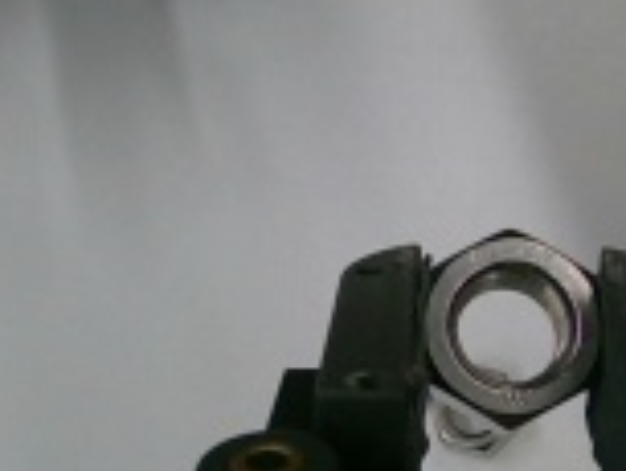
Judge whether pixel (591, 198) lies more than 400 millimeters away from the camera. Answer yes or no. no
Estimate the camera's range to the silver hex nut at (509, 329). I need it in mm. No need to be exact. Estimated at 234 millimeters.
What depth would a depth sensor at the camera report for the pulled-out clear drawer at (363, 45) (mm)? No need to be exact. I can't see the pulled-out clear drawer here.
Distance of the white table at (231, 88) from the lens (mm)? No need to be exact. It's about 288 millimeters away.
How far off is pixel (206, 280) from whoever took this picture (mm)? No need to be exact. Estimated at 263 millimeters.
